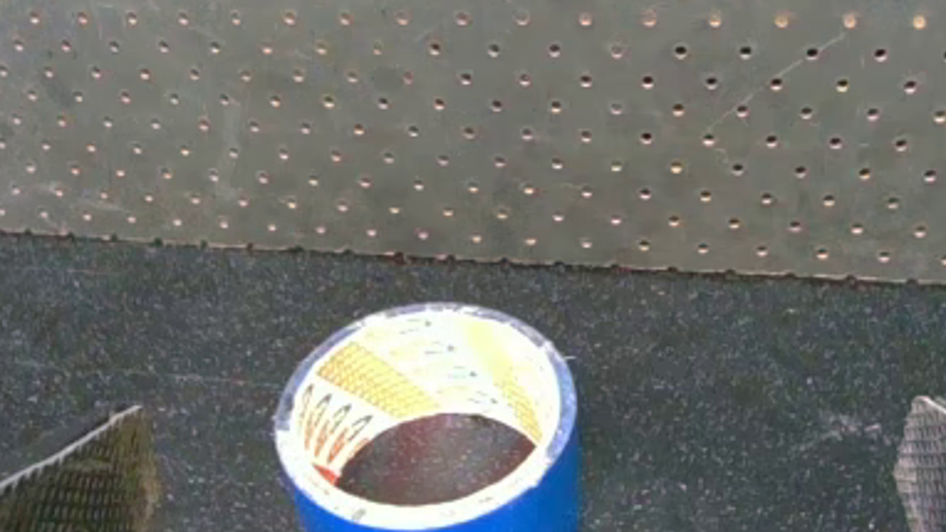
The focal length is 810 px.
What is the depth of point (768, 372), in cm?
31.5
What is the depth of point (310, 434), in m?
0.25
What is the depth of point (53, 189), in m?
0.41
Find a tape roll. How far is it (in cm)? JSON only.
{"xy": [424, 364], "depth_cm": 28.8}
